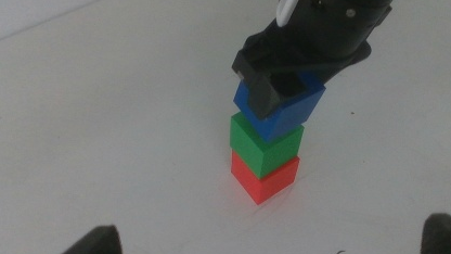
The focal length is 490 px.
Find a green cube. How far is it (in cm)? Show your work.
Location: (265, 155)
Edges: (230, 141), (297, 154)
Apparent size = √((297 - 230)² + (154 - 141)²) = 68 px
True size ≈ 6.8 cm
Depth = focal length × true size / apparent size = 490 × 6.8 / 68 = 49.0 cm
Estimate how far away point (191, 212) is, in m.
0.52
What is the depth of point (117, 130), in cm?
57.7
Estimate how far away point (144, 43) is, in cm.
65.6
